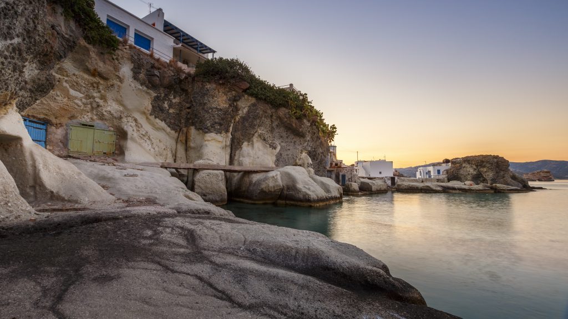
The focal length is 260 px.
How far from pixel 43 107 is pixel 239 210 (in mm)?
10889

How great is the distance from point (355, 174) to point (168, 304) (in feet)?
116

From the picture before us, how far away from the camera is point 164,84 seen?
17609mm

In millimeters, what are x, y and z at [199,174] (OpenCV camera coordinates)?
(-4778, 830, 14906)

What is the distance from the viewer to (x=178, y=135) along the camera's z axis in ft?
60.8

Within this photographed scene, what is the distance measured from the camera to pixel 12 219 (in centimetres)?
416

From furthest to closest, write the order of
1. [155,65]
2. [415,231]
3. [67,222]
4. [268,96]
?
[268,96] > [155,65] > [415,231] > [67,222]

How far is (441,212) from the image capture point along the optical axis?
16.7 m

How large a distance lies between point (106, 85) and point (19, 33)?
1015cm

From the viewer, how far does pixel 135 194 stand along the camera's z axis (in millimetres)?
8375

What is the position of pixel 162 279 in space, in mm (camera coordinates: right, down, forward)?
(-1255, 1244, 2721)

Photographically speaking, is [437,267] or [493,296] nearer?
[493,296]

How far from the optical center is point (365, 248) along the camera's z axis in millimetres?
8078

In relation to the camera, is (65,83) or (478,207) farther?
(478,207)

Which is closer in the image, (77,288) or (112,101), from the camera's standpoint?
(77,288)

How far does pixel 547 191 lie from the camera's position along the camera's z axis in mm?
40844

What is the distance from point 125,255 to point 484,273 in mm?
7288

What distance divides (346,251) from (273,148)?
682 inches

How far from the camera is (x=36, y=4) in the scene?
6348mm

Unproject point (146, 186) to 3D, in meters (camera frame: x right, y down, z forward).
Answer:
(-4.81, 0.94, 9.25)

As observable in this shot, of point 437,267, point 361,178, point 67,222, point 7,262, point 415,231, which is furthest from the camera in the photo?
point 361,178

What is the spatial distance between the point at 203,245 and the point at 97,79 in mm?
15331

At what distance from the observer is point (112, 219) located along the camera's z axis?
468 cm
